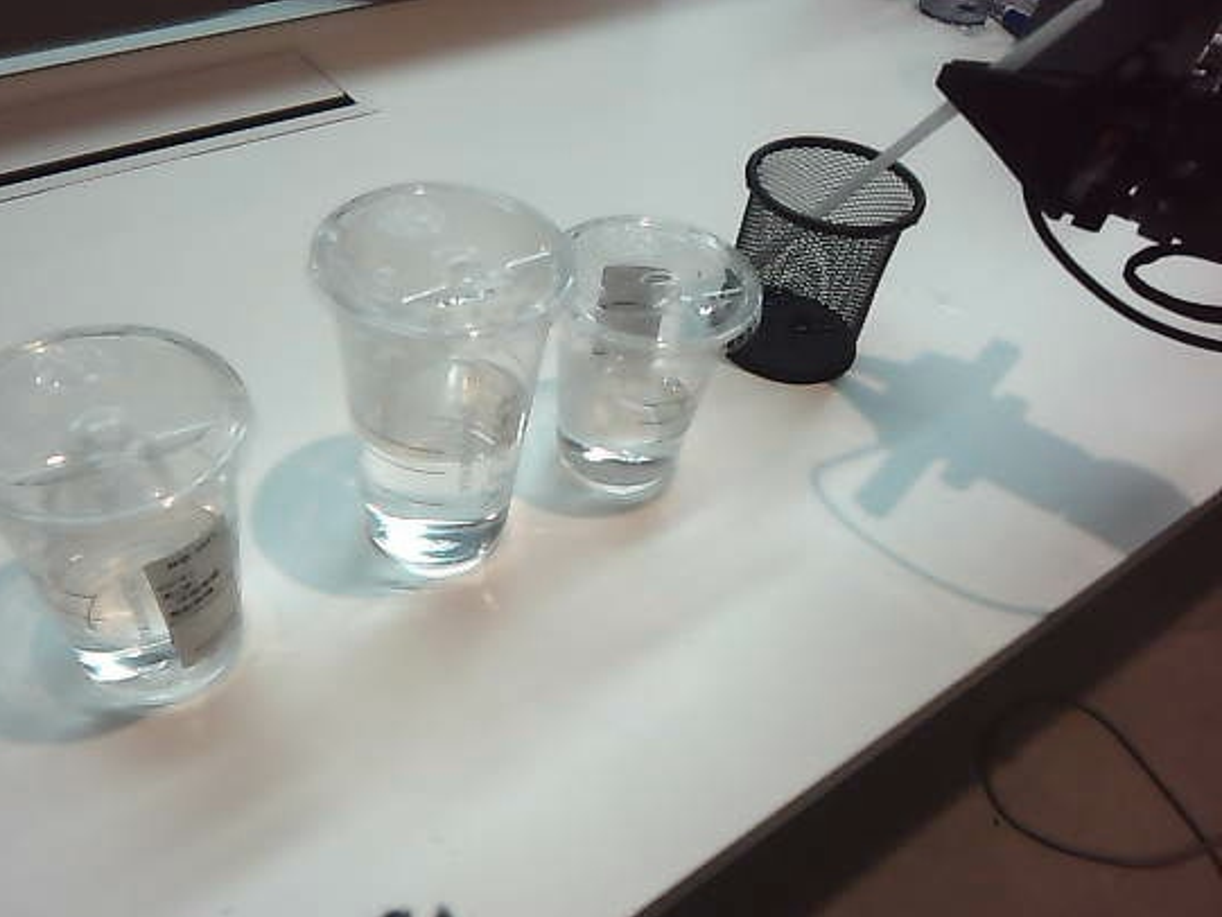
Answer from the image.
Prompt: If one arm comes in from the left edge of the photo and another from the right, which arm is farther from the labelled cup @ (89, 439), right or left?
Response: right

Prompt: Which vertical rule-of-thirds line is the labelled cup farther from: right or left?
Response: right

